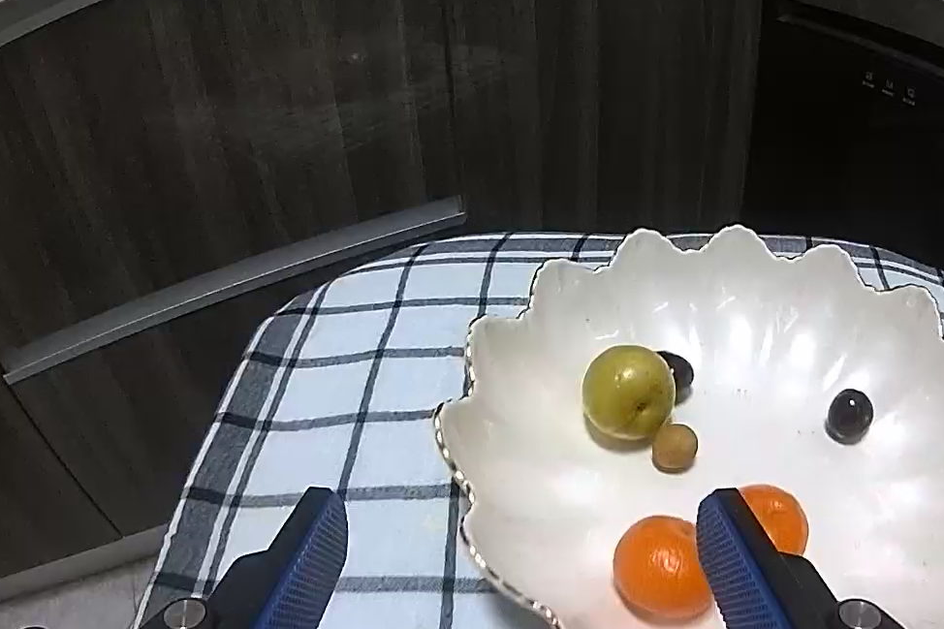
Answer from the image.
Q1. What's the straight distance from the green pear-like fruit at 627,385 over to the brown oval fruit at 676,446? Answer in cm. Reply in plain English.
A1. ~3.9 centimetres

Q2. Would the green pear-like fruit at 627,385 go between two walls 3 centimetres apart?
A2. no

